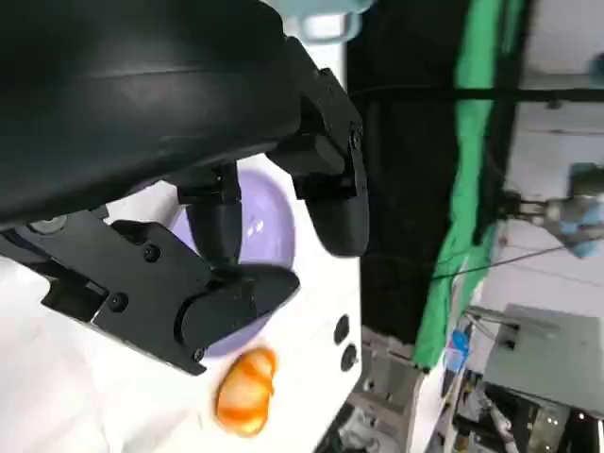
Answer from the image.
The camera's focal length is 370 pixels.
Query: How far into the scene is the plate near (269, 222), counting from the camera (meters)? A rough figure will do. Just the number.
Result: 0.42
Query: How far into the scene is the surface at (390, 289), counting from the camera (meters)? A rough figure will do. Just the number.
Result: 1.03
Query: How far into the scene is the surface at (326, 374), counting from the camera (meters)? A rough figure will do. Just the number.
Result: 0.66
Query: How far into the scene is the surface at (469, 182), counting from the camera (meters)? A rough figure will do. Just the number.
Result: 0.94
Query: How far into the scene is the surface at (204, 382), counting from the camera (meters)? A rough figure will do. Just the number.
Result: 0.40
